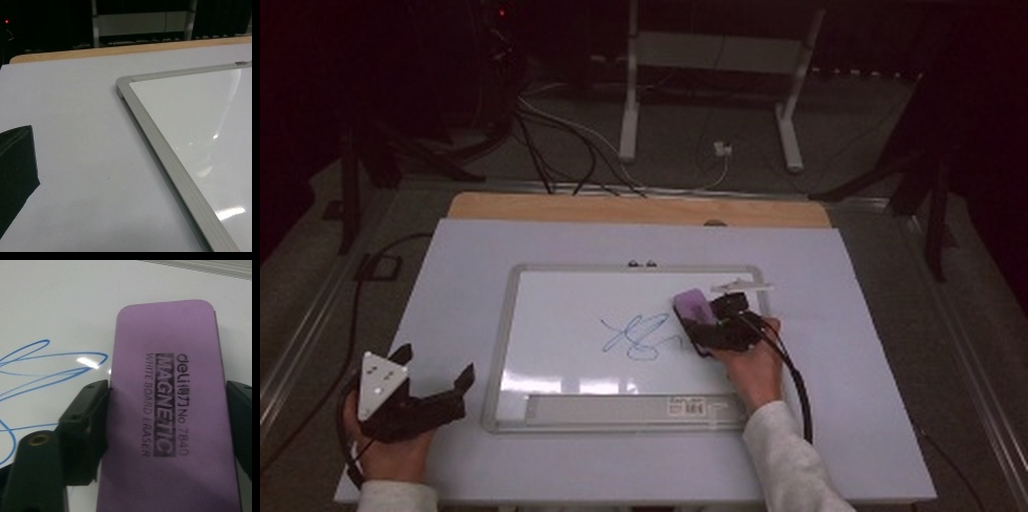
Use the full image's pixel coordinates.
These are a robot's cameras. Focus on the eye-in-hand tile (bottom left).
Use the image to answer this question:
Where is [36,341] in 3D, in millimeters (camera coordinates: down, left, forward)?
(-31, 62, 163)

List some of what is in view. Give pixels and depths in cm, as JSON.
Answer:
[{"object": "purple whiteboard eraser", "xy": [173, 418], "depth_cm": 8.1}]

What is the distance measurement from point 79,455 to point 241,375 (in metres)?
0.098

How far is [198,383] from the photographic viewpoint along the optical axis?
83mm

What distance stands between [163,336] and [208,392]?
30 mm

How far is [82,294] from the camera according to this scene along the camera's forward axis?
174 mm

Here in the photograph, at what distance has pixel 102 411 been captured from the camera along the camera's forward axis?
81 mm

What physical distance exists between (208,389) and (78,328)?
0.108 meters

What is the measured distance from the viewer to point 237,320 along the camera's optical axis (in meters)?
0.138

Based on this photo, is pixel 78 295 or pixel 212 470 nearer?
pixel 212 470

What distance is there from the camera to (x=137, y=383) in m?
0.088

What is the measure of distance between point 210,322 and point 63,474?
0.255ft

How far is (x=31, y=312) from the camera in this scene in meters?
0.176

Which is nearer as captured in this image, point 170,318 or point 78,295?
point 170,318

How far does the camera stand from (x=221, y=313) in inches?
5.61

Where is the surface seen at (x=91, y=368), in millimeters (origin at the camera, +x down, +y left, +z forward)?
(-11, 21, 144)

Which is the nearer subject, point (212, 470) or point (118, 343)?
point (212, 470)

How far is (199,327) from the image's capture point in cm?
9.2
